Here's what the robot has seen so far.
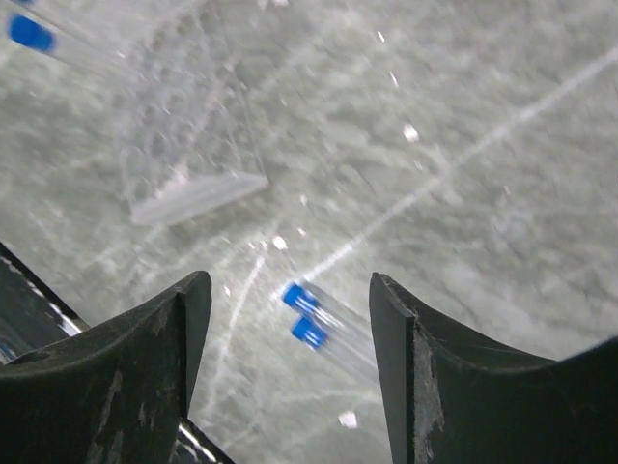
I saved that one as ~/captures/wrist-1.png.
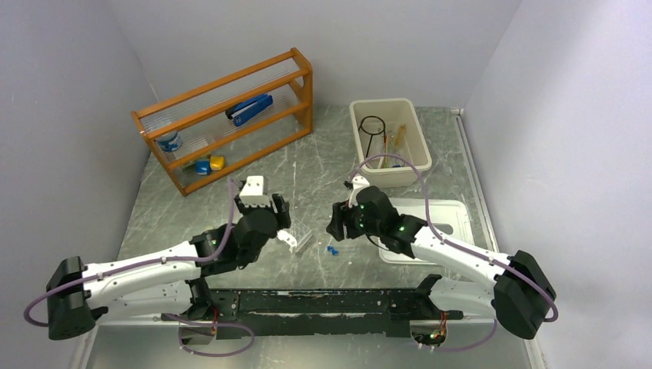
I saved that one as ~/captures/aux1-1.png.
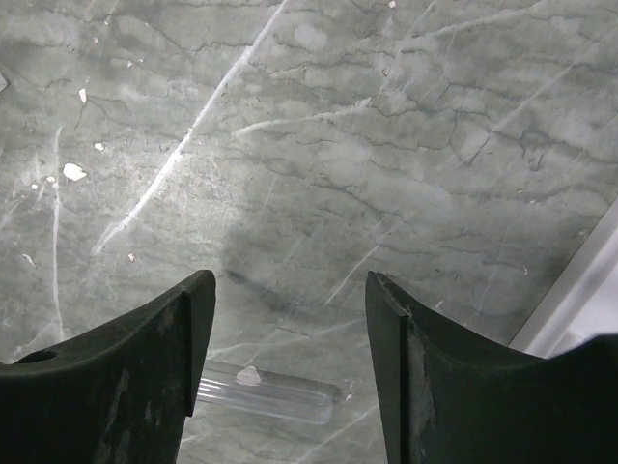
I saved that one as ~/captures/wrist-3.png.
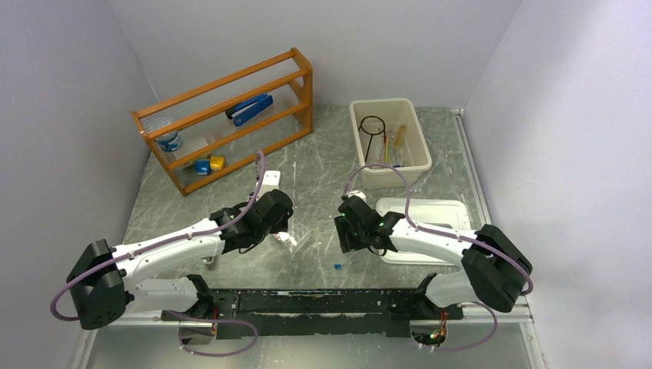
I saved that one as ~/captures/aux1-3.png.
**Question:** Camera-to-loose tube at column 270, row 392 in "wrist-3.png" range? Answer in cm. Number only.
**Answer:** 18.1

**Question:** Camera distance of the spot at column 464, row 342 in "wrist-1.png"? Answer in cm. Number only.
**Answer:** 8.3

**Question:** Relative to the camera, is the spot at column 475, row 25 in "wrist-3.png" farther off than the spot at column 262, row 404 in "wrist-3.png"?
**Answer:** No

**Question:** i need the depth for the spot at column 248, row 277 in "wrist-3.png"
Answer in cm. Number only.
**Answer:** 16.1

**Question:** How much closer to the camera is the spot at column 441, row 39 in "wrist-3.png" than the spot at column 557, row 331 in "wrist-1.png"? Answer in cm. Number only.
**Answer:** 7.3

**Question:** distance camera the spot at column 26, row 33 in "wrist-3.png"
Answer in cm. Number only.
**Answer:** 13.6

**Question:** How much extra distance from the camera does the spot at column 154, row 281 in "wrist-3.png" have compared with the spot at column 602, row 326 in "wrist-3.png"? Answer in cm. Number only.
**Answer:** 2.7

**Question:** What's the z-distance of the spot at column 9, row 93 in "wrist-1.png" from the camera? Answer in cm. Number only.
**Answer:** 32.3

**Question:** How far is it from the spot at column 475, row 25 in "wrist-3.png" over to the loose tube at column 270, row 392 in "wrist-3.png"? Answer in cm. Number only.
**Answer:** 15.7

